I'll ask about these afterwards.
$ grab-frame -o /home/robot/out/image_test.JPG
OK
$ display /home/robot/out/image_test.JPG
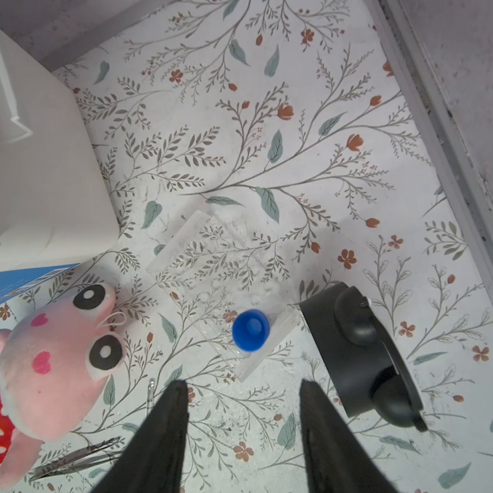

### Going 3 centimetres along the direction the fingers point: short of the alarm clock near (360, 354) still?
Yep.

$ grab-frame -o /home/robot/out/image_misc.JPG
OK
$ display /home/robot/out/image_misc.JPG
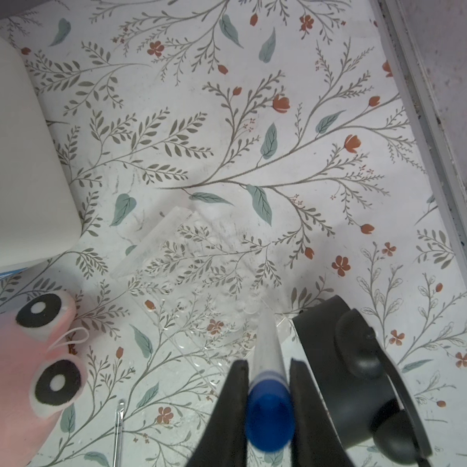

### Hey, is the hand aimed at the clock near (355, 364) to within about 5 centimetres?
Nope.

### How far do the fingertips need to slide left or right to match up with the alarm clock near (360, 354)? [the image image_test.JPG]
Right by 7.8 centimetres.

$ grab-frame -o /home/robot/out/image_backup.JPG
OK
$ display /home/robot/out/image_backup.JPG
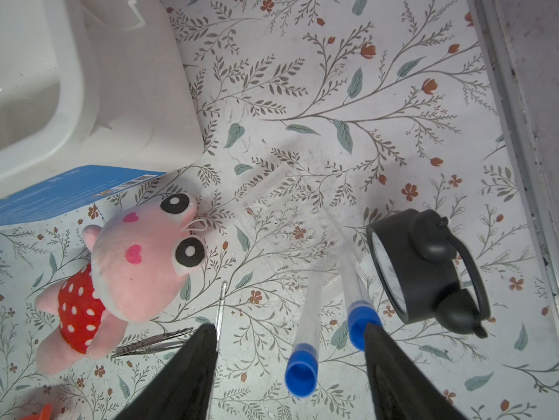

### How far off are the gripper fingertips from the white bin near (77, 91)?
14.5 centimetres.

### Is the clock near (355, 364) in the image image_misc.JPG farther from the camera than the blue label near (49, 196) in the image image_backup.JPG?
Nope.

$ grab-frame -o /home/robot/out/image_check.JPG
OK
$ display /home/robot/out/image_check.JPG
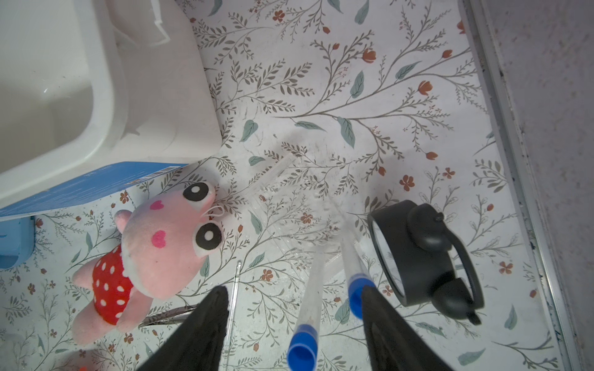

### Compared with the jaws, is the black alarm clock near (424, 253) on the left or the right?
Right.

